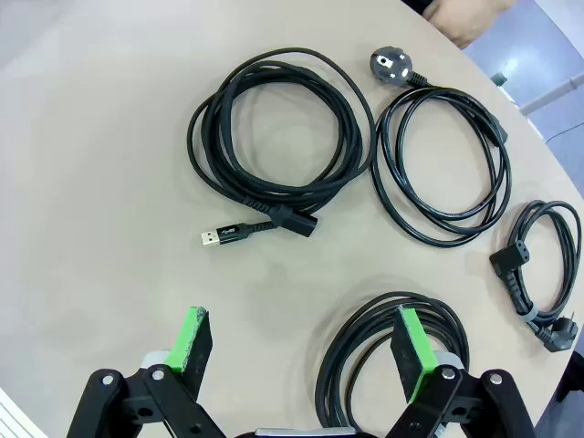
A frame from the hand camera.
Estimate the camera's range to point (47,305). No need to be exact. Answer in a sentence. Point (47,305) has a depth from the camera of 22 cm.
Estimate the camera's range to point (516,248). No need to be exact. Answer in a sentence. Point (516,248) has a depth from the camera of 26 cm.
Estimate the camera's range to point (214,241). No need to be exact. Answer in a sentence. Point (214,241) has a depth from the camera of 24 cm.
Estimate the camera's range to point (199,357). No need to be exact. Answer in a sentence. Point (199,357) has a depth from the camera of 11 cm.
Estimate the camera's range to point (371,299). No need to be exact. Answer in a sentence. Point (371,299) has a depth from the camera of 26 cm.
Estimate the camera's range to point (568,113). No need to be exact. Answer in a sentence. Point (568,113) has a depth from the camera of 155 cm.
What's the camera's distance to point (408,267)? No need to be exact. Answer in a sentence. Point (408,267) is at a depth of 27 cm.
